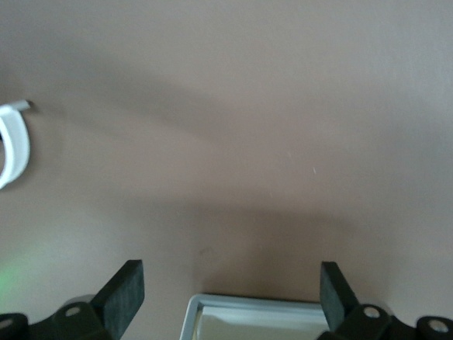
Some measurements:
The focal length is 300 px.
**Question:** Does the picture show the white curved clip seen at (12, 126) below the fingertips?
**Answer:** No.

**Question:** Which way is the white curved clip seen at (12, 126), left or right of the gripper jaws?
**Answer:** Hmm, left.

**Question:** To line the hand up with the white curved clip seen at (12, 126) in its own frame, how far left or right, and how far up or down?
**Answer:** It's 24.6 cm to the left and 8.9 cm up in the gripper's frame.

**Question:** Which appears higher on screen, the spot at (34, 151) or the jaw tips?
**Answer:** In the picture, the spot at (34, 151) appears higher than the jaw tips.

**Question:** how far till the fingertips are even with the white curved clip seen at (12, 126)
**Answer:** Approximately 16.5 cm.

